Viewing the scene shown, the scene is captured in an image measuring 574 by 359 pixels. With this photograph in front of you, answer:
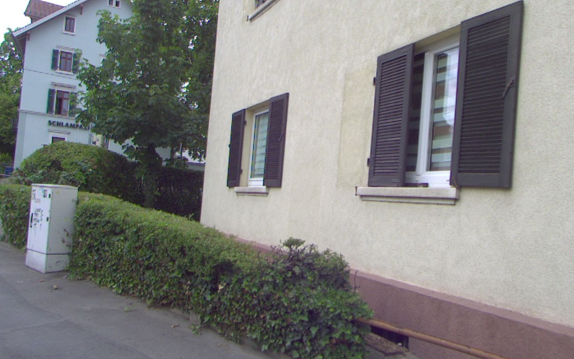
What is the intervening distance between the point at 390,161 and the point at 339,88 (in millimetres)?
1375

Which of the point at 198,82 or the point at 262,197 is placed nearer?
the point at 262,197

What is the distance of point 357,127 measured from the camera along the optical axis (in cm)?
520

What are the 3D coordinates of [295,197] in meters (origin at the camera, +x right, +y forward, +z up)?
(0.13, 6.40, -0.24)

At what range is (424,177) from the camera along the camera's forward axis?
4367 mm

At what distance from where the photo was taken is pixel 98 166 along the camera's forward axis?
10.0 meters

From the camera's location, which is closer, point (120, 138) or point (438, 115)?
point (438, 115)

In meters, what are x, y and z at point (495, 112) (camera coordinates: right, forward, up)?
(1.55, 3.47, 0.48)

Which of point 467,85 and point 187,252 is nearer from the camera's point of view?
point 467,85

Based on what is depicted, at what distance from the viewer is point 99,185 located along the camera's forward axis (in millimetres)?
9907

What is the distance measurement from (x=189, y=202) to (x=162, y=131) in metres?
2.02

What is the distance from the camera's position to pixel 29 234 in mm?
6868

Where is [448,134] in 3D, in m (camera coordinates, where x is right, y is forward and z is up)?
(1.48, 4.31, 0.40)

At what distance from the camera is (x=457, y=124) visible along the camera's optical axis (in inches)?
155

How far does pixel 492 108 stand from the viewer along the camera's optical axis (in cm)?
357

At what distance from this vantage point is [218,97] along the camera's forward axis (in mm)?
9996

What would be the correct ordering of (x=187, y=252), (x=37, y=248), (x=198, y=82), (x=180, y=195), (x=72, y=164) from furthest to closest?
1. (x=198, y=82)
2. (x=180, y=195)
3. (x=72, y=164)
4. (x=37, y=248)
5. (x=187, y=252)

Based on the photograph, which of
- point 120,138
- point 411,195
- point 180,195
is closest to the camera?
point 411,195

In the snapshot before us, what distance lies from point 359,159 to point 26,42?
4003cm

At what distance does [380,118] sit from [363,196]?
2.63 ft

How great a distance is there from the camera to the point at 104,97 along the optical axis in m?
11.5

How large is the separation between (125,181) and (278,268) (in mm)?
6523

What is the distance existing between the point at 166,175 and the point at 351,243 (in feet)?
28.6
